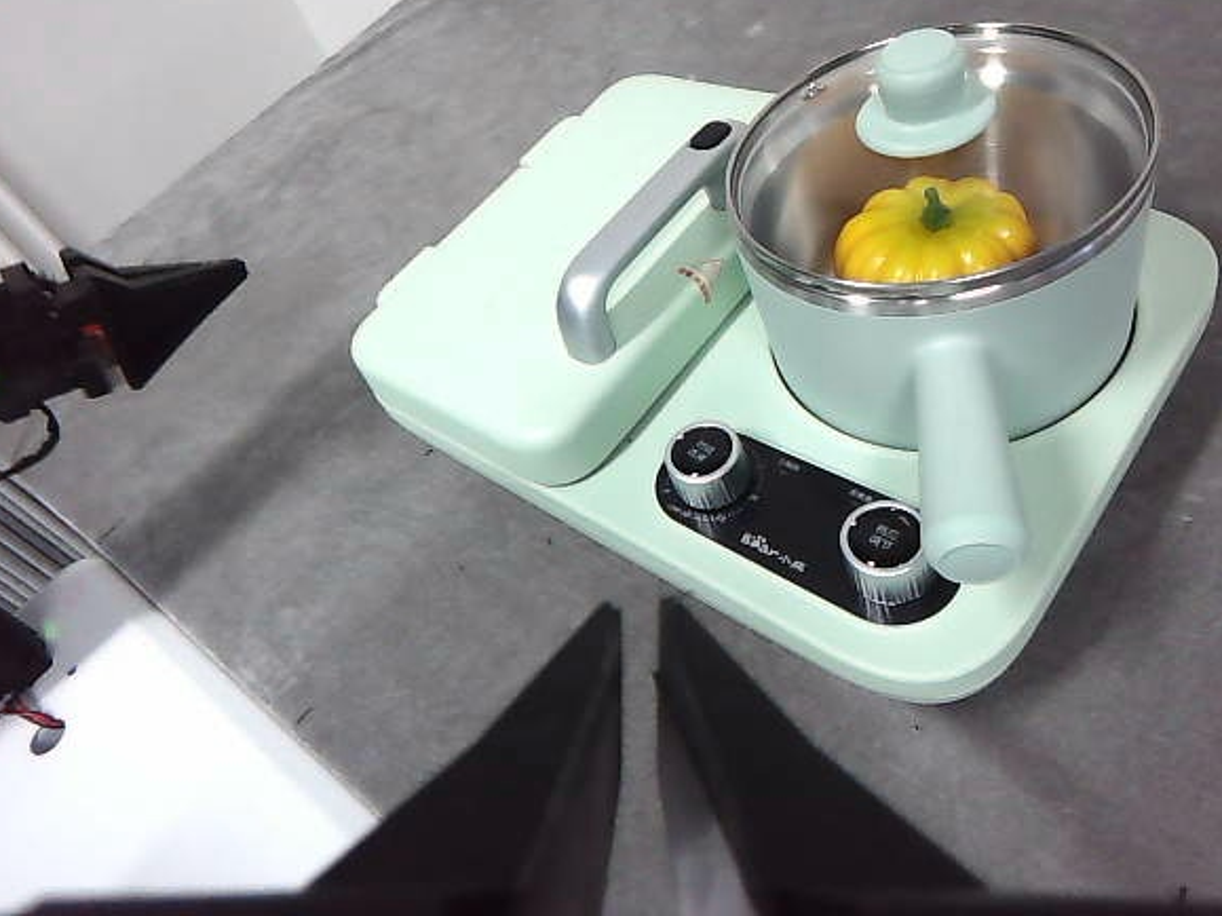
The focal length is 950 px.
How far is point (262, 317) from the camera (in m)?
0.687
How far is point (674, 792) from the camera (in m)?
0.107
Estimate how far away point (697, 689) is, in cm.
9.6
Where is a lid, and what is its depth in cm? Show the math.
Pixel: (1028, 108)
Opposite edges: (920, 29), (968, 304)
Span in the image = √((968 − 920)² + (304 − 29)²) = 279 px
Physical span ≈ 10.3 cm
Depth = focal length × physical span / span in the image = 950 × 10.3 / 279 = 35.1 cm
